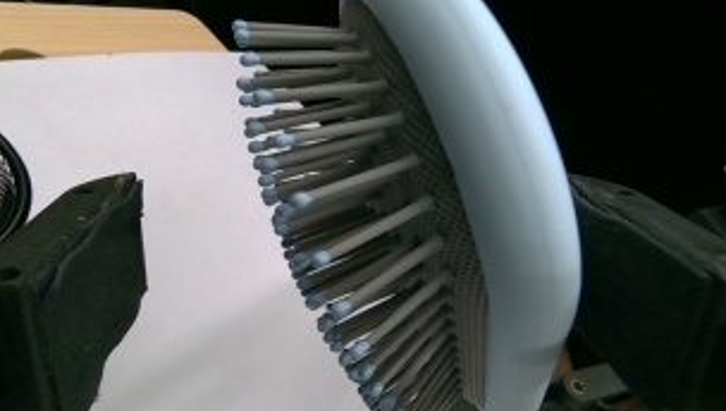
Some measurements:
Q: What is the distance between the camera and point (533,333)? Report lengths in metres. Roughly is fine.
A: 0.09
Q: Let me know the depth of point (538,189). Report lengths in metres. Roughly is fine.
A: 0.08
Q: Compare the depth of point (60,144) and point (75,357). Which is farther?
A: point (60,144)
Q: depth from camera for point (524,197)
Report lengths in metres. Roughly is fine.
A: 0.08
